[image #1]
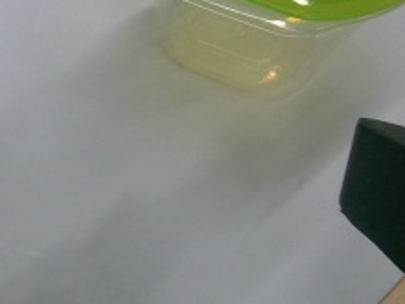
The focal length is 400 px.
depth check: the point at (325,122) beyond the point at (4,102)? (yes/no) Yes.
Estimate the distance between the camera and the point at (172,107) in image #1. 16.9 cm.
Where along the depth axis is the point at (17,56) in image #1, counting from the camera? 16.7 cm.
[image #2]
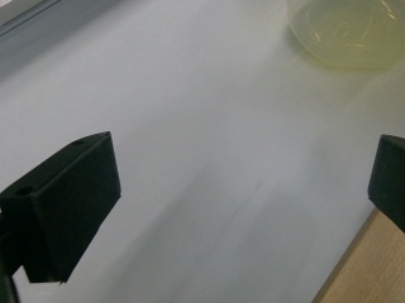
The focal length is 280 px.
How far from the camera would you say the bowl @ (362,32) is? 16.4 cm.
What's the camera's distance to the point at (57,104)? 16.7 cm.
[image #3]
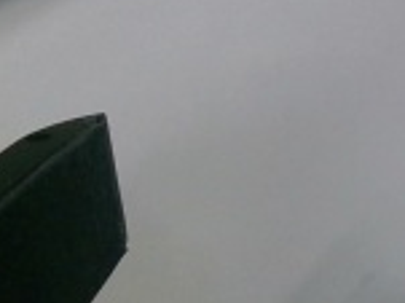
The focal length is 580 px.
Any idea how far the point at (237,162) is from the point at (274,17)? 5.9 cm.
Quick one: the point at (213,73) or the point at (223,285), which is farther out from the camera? The point at (213,73).
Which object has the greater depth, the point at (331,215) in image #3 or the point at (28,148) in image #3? The point at (331,215) in image #3.
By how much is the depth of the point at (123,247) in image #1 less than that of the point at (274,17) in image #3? 5.9 cm.
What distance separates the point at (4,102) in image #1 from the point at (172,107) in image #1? 7.0 cm.
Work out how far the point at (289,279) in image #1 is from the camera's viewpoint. 14.5 cm.
